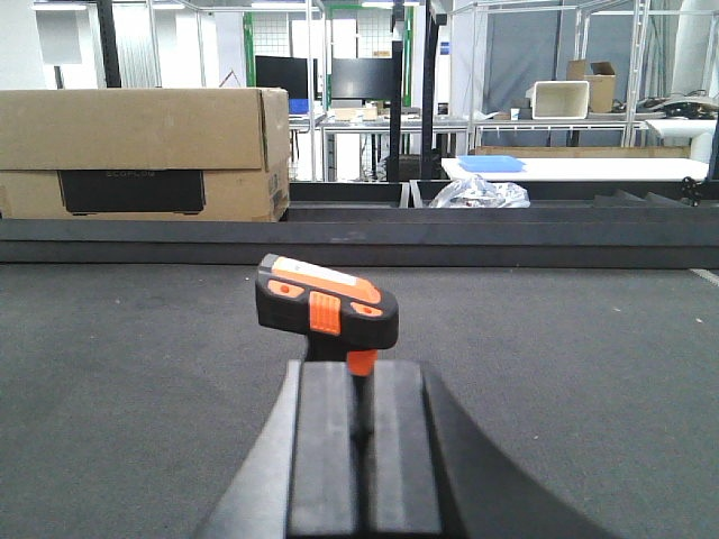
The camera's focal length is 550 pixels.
| farther one between the point at 421,322 and the scanner gun located at 325,302 | The point at 421,322. |
| the point at 546,195 depth estimate | 150.8 centimetres. |
| the point at 75,446 z-depth | 49.5 centimetres. |
| depth to the point at 62,389 | 58.6 centimetres. |
| depth to the point at 531,234 | 91.6 centimetres. |
